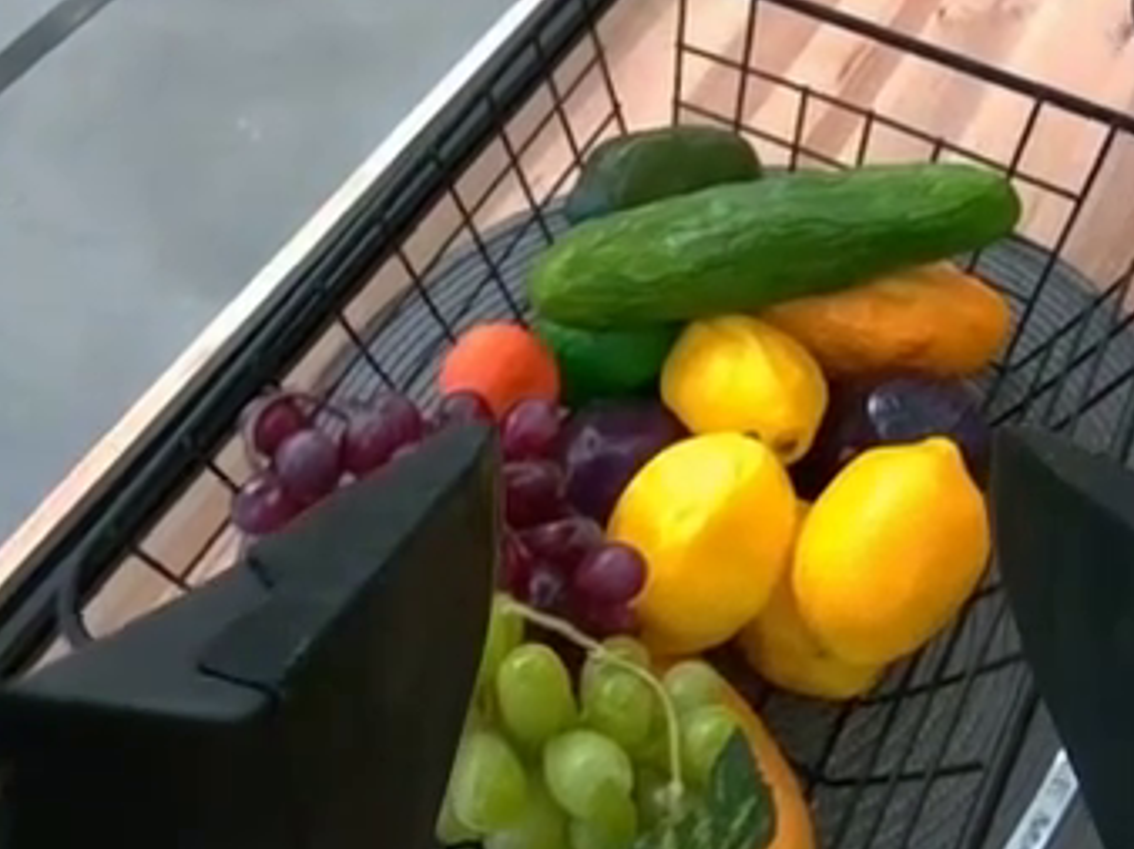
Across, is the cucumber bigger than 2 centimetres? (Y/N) Y
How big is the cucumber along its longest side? 16 centimetres
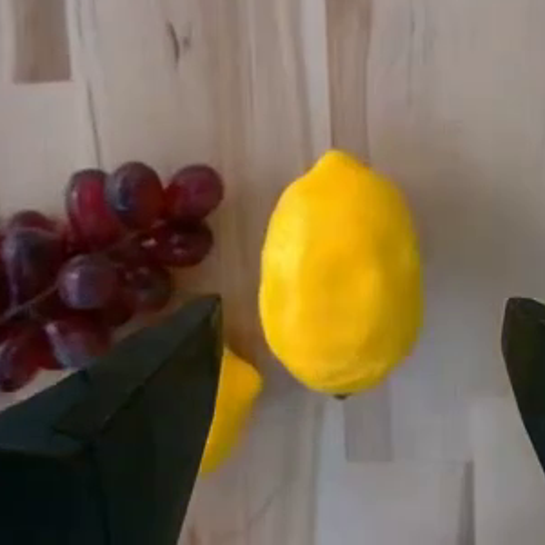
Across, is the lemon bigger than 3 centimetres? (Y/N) Y
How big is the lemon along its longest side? 7 centimetres
